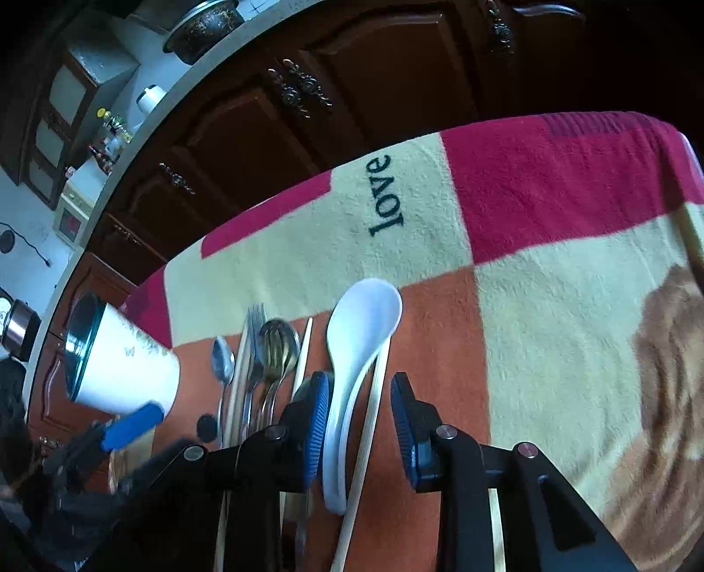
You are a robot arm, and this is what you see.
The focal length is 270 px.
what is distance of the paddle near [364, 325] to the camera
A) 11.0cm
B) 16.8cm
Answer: B)
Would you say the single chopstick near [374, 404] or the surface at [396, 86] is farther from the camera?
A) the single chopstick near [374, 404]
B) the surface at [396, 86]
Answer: B)
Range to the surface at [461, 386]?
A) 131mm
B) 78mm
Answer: A)
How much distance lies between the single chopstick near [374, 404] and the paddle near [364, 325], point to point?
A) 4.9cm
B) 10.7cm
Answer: A)
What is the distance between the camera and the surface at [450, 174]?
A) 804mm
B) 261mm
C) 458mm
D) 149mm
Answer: D)
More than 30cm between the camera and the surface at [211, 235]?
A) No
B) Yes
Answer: A)
